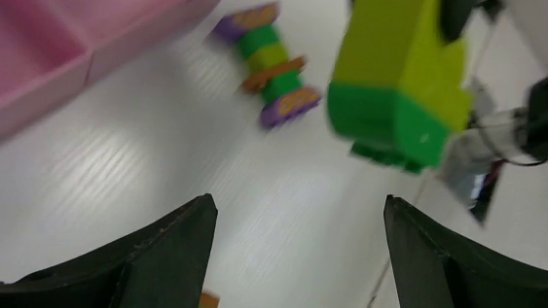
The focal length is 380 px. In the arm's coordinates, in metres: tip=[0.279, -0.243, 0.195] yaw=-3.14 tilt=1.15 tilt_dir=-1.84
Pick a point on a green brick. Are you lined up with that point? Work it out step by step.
Green brick: at (284, 84)
Going straight down, the gripper lands at: (182, 223)
Offset right in the picture ≈ 0.080 m
Offset up in the picture ≈ 0.132 m
Picture right, in the arm's axes = (cos(yaw), sin(yaw)) = (cos(-3.14), sin(-3.14)) = (-1.000, -0.002)
Picture up, in the arm's axes = (-sin(yaw), cos(yaw)) = (0.002, -1.000)
Move = offset right * picture right + offset up * picture up = 0.080 * (-1.000, -0.002) + 0.132 * (0.002, -1.000) = (-0.080, -0.132) m
Target = tip + move = (0.279, -0.243) + (-0.080, -0.132) = (0.199, -0.375) m
Distance to move = sqrt((-0.080)^2 + (-0.132)^2) = 0.154 m
Lined up (within 0.02 m)? 0.154 >= 0.02, so no
